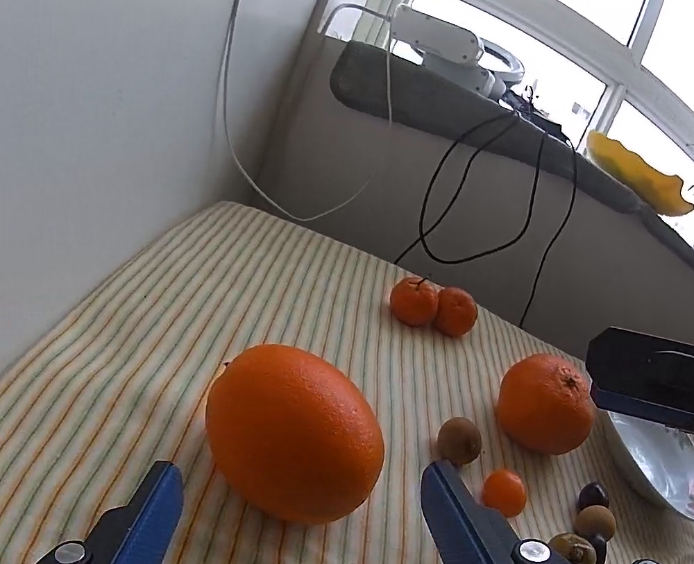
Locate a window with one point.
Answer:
(658,12)

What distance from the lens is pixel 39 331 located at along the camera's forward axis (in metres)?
0.183

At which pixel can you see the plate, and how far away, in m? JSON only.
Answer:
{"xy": [658, 470], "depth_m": 0.301}

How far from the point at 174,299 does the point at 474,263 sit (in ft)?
1.329

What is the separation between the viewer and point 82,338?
0.641 feet

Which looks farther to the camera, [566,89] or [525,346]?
[566,89]

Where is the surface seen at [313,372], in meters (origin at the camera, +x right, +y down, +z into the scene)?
(-0.012, 0.033, 0.153)

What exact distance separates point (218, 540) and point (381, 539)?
0.239 feet

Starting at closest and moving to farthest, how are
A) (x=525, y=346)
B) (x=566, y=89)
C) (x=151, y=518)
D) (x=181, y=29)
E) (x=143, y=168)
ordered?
(x=151, y=518), (x=181, y=29), (x=143, y=168), (x=525, y=346), (x=566, y=89)

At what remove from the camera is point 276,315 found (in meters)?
0.276

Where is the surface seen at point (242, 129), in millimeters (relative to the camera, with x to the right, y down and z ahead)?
(-99, -155, 397)

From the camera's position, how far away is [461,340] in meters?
0.343

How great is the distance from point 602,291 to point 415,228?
28.8cm

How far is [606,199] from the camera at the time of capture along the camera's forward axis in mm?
480

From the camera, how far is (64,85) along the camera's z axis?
13.9cm

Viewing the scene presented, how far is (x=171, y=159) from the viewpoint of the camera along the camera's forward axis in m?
0.276

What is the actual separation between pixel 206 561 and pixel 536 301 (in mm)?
544

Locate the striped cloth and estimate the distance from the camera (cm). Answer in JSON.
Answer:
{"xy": [89, 380], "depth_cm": 17.4}

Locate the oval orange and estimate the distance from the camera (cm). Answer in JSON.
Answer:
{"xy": [293, 432], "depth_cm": 13.8}

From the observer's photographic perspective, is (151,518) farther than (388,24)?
No

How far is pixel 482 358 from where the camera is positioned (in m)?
0.331
